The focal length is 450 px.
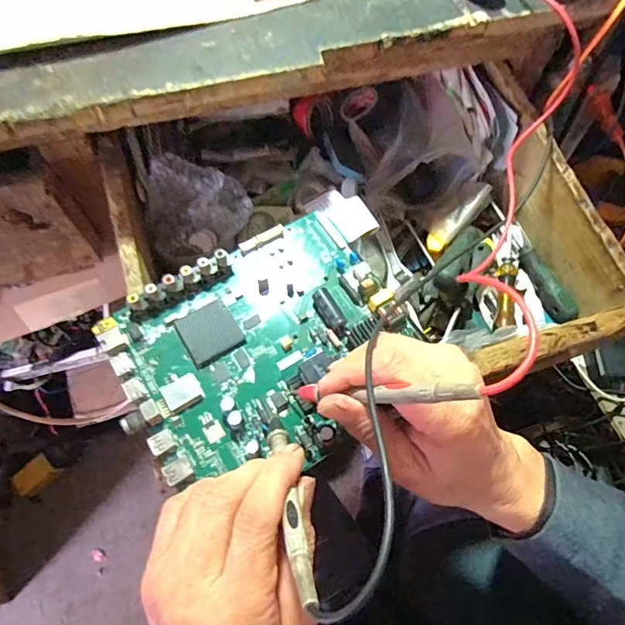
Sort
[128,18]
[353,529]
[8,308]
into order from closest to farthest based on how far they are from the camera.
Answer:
[128,18], [353,529], [8,308]

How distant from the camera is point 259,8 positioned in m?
0.344

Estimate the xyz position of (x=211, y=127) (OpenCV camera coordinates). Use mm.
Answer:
(-103, -189, 457)

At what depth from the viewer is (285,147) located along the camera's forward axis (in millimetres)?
454

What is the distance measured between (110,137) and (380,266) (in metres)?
0.280

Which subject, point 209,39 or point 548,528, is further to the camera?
point 209,39

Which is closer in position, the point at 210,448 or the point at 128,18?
the point at 210,448

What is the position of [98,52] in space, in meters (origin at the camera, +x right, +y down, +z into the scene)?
(-0.153, -0.186, 0.321)

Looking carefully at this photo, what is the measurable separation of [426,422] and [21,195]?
365mm

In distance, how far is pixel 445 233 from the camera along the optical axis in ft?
1.490

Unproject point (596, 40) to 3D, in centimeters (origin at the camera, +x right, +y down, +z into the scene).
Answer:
(24.4, -23.3, 38.5)

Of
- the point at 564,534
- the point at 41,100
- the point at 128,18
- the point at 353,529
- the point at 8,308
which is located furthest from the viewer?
the point at 8,308

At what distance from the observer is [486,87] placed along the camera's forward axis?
0.432m

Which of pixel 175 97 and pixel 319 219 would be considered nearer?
pixel 175 97

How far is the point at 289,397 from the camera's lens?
1.016 feet

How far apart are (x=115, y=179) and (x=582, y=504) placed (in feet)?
1.385

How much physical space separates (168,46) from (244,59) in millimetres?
58

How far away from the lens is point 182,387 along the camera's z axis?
1.019 feet

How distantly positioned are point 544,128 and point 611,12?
95 millimetres

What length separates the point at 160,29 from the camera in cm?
33.4

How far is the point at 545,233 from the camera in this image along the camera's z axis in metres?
0.438

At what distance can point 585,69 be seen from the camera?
1.484 feet

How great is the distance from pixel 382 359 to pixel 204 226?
0.253 metres
